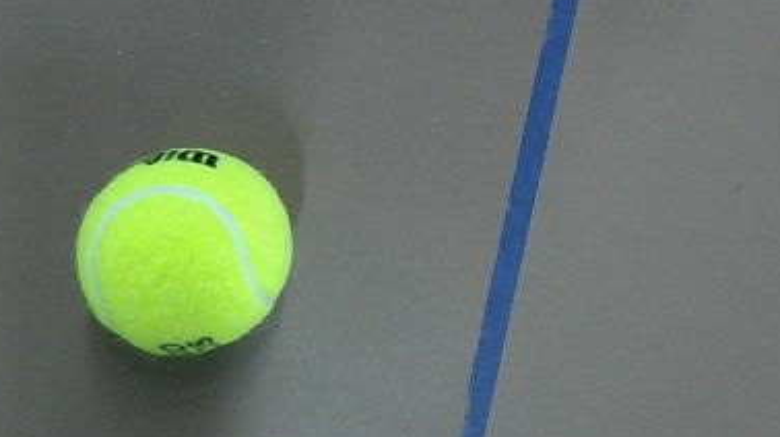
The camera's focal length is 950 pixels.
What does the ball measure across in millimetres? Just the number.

67

